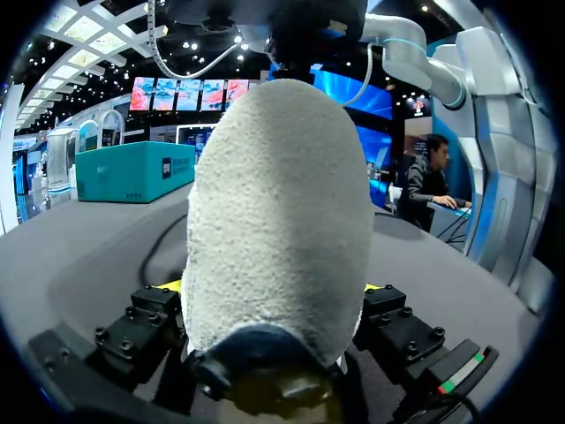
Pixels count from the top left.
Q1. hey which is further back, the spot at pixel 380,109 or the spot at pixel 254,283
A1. spot at pixel 380,109

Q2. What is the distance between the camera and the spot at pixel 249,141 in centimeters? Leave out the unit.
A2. 5.6

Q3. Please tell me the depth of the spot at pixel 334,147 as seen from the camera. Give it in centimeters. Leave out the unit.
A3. 5.8

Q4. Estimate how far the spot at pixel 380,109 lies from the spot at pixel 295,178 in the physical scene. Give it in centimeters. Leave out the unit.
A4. 396.1

